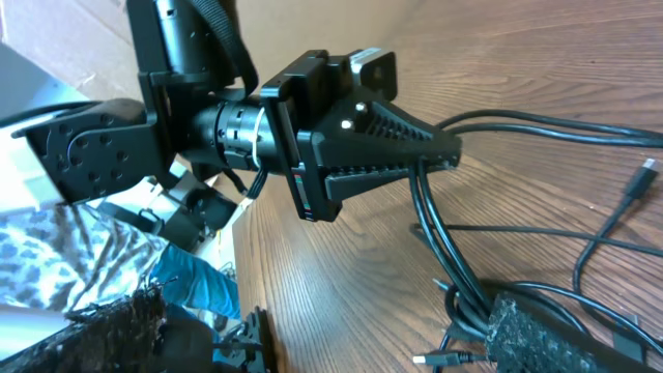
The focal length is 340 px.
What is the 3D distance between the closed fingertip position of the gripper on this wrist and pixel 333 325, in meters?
0.344

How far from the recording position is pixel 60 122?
20.1 cm

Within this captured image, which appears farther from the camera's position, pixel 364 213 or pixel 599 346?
pixel 364 213

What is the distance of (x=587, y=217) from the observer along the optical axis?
0.275 meters

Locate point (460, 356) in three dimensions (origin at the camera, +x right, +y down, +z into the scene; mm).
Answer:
(110, 144, 279)

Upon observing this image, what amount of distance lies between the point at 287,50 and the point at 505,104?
0.554m

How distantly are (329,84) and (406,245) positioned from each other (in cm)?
25.4

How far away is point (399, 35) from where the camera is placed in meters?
0.837

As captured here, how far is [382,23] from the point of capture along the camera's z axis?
85.5cm

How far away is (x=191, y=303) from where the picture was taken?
1.243 m

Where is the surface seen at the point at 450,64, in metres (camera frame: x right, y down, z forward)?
(0.210, -0.207, 0.579)

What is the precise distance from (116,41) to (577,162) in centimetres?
78.0

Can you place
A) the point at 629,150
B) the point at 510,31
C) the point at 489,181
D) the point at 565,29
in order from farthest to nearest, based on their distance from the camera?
1. the point at 510,31
2. the point at 565,29
3. the point at 489,181
4. the point at 629,150

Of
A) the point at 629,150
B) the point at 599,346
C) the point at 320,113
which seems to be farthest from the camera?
the point at 629,150

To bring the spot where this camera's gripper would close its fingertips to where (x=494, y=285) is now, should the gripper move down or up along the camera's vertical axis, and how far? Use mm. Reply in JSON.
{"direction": "down", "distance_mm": 55}

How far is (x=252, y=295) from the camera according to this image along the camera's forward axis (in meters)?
0.594

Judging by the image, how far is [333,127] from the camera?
0.186m

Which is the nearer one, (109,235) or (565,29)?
(565,29)

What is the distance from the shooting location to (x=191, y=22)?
20.5 cm

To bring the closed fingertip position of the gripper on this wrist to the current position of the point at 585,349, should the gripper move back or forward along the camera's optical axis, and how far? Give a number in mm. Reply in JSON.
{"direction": "back", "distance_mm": 32}

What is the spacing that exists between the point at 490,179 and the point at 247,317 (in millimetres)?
406

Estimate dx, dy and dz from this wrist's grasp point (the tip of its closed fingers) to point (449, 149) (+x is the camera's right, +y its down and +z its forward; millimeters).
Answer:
(66, -54, 87)

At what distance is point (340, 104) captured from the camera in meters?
0.204

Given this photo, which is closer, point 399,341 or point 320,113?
point 320,113

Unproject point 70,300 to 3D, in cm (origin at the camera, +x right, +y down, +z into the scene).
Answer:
(-78.4, 35.4, 101.3)

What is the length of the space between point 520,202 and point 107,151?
0.350 metres

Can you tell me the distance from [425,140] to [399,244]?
246 millimetres
